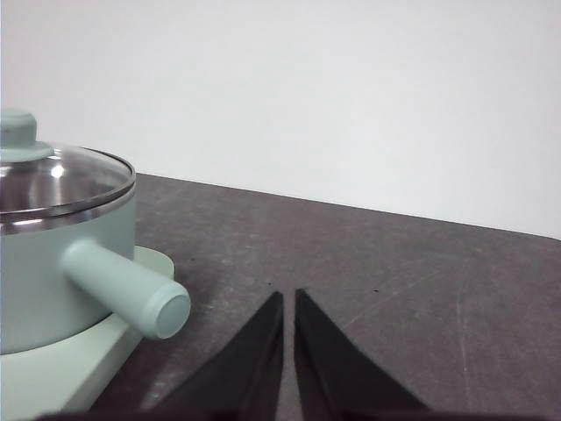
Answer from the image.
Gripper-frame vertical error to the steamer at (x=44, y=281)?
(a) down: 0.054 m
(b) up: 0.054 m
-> a
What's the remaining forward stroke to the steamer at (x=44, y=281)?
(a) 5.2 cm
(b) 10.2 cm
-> b
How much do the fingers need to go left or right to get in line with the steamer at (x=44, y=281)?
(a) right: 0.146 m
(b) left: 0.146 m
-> b
